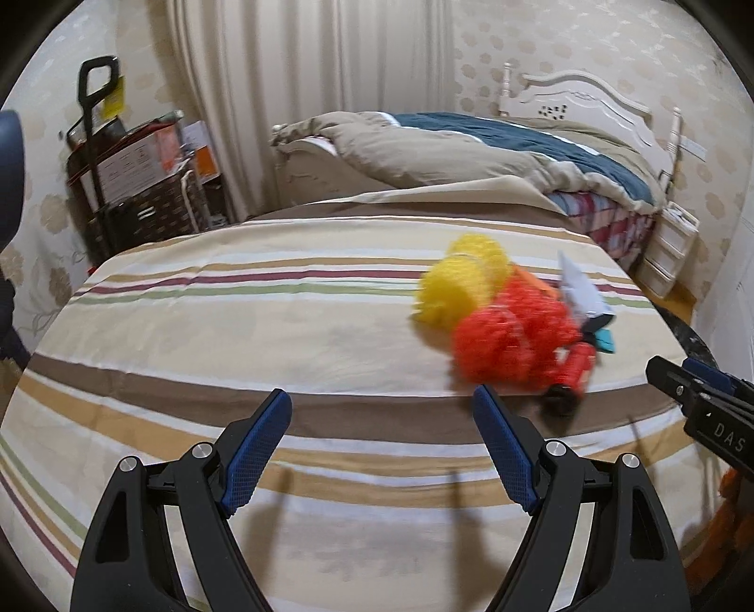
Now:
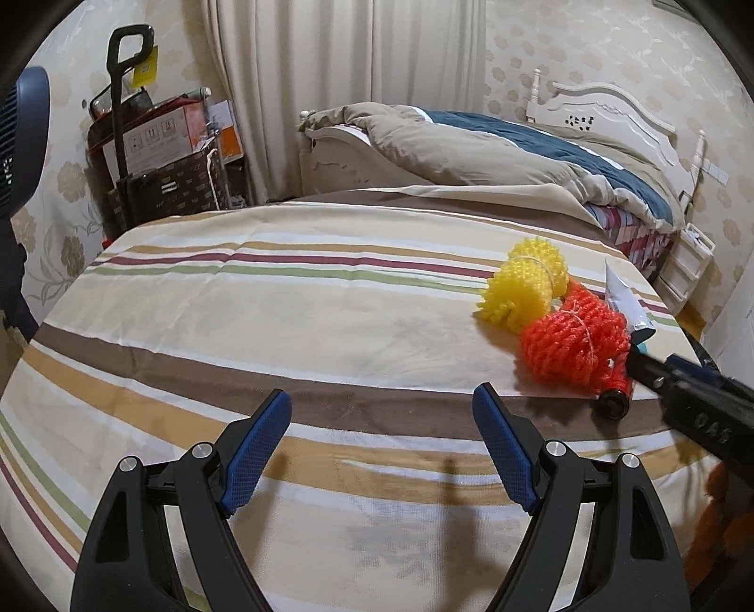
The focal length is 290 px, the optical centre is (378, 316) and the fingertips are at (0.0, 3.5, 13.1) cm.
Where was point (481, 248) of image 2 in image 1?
[427, 249]
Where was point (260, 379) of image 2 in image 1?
[211, 391]
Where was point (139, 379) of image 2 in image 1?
[115, 396]
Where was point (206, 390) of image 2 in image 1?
[168, 404]
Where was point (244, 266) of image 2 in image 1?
[203, 288]
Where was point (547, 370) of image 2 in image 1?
[476, 369]
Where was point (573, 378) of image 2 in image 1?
[506, 375]
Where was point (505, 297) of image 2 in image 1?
[435, 297]
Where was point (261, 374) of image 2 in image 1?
[211, 386]
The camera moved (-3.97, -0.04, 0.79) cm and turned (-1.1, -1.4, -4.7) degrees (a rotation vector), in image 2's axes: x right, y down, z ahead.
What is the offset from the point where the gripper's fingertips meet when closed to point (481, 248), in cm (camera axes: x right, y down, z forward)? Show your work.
Match in image 1: (427, 249)
Lens distortion: too large to triangulate
Depth ~ 26.6 cm
Right of the camera ~ 10.0 cm
Down from the camera ~ -6.6 cm
Offset = (right, down, depth) - fingertips = (10.0, -6.6, 26.6) - (0.0, 3.5, 13.1) = (10.0, -10.1, 13.5) cm
Between the fingers? no
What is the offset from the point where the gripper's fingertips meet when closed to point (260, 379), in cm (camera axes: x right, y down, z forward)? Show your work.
Match in image 1: (211, 391)
Lens distortion: too large to triangulate
Depth ~ 15.7 cm
Right of the camera ~ -6.9 cm
Down from the camera ~ 3.7 cm
Offset = (right, down, depth) - fingertips = (-6.9, 3.7, 15.7) - (0.0, 3.5, 13.1) = (-6.9, 0.2, 2.6) cm
Between the fingers? no
